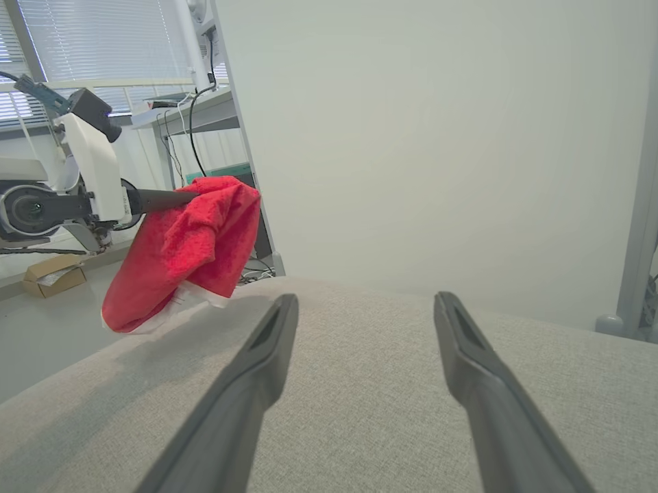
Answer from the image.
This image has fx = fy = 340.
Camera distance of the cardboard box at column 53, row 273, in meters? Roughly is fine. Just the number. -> 2.0
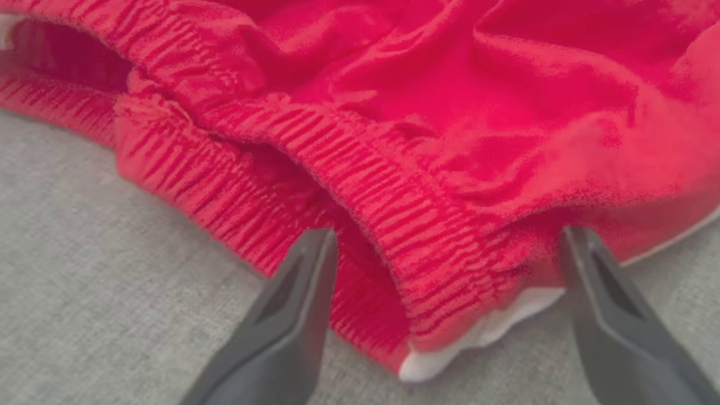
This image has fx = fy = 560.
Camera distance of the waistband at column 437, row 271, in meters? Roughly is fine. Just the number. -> 0.1
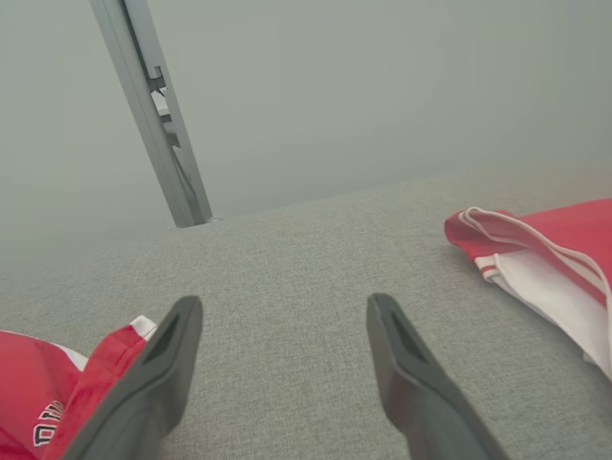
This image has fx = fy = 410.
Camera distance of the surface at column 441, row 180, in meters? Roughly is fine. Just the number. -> 0.4
